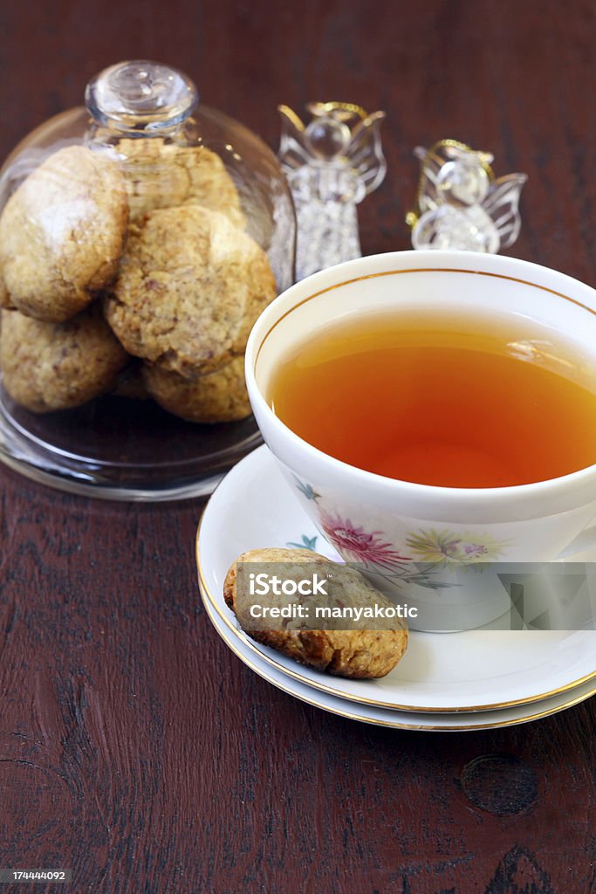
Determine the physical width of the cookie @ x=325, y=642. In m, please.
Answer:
Somewhere near 0.028 meters.
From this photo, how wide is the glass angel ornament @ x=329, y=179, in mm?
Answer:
Probably around 38 millimeters.
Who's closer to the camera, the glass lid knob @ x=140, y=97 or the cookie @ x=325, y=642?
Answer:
The cookie is in front.
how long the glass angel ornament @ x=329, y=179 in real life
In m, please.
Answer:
Approximately 0.066 meters.
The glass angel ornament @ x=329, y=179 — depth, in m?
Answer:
Close to 0.650 meters.
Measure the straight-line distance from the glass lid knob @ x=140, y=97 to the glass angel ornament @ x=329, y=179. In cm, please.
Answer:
Roughly 14.0 centimeters.
